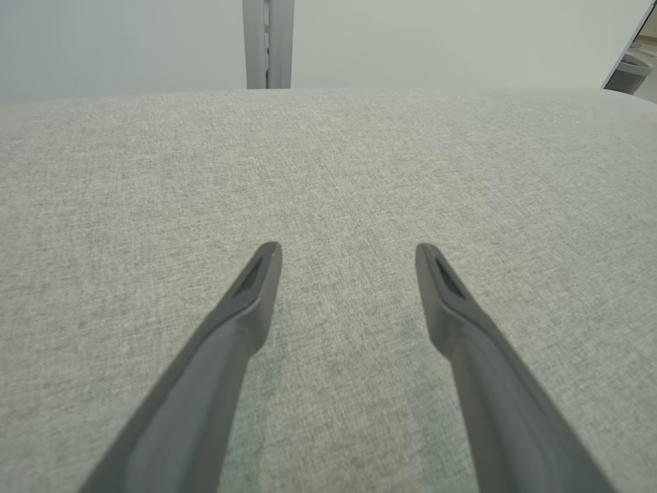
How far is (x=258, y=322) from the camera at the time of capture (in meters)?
0.082

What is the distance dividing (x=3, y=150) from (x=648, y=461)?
1.029 feet

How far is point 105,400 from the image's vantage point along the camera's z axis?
0.098 meters

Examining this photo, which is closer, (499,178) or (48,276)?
(48,276)

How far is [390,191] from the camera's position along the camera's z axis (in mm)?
179

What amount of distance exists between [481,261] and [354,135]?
0.121 m

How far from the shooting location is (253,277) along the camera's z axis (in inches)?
3.61

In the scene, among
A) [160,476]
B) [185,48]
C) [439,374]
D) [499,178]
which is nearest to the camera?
[160,476]

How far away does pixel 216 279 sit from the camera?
5.10 inches

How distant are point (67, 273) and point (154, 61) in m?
0.475

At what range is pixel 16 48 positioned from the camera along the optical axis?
0.404m

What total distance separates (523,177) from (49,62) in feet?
1.901

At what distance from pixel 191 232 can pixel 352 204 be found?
3.02 inches

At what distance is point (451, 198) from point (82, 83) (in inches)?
21.28

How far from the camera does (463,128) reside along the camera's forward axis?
251 millimetres

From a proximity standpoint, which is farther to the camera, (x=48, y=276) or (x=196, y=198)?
(x=196, y=198)

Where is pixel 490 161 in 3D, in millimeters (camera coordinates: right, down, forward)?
(109, -57, 215)

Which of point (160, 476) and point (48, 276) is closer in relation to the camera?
point (160, 476)

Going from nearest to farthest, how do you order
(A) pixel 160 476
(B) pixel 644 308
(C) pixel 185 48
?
(A) pixel 160 476 → (B) pixel 644 308 → (C) pixel 185 48

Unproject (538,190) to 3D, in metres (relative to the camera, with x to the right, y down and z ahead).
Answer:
(0.131, -0.035, 0.198)

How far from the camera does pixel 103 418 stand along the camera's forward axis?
0.311 ft

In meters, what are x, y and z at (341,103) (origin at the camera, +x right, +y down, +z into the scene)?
(0.012, -0.116, 0.262)

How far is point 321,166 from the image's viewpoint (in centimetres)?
19.0
